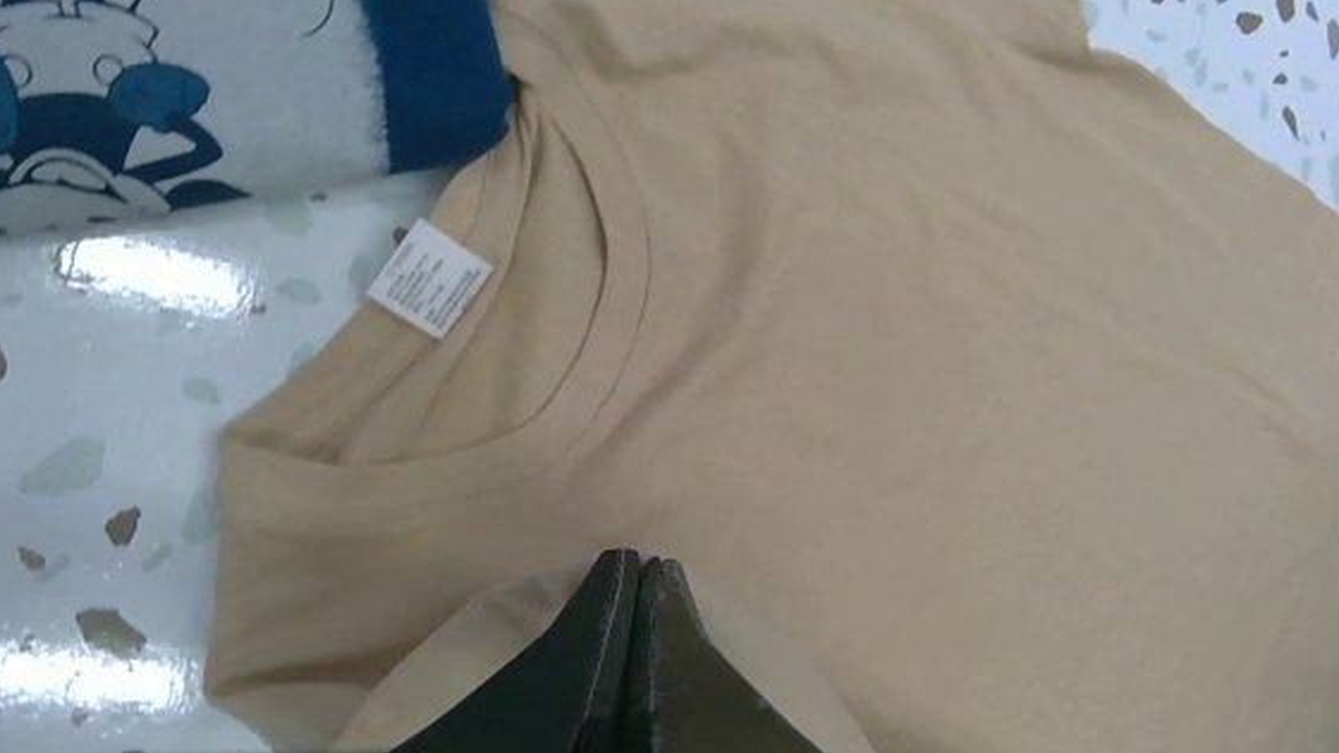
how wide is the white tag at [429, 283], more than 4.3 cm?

nope

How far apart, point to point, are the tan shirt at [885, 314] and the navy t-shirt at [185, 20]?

about 26.9 cm

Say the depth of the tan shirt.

about 39.1 cm

